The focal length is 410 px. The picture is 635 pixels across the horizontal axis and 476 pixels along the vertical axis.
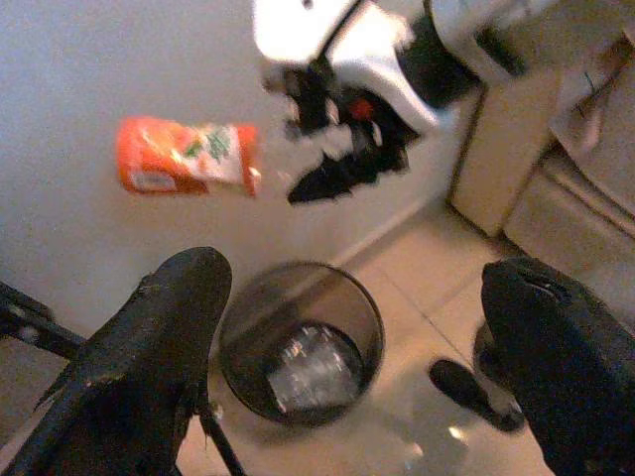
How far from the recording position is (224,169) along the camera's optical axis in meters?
0.290

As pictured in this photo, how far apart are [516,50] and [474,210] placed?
0.833 meters

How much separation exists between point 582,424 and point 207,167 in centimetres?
26.9

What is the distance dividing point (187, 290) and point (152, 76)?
349mm

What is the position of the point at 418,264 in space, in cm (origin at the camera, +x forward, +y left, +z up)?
(92.5, -22.3, -5.2)

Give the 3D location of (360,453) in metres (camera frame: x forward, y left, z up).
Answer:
(0.771, -0.078, -0.400)

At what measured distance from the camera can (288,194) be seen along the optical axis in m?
0.285

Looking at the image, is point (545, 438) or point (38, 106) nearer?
point (545, 438)

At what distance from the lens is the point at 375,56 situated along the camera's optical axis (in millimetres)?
183

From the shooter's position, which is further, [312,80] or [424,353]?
[424,353]

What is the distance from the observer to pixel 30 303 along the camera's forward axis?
1.394 ft

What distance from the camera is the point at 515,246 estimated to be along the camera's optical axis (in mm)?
936

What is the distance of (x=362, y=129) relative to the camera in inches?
8.88

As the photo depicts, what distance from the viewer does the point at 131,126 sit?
301 millimetres

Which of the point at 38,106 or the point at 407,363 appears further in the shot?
the point at 407,363

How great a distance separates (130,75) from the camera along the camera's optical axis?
0.352 meters

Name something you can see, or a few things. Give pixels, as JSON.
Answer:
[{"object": "bin", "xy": [234, 334]}]

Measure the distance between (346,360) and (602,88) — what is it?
621 mm
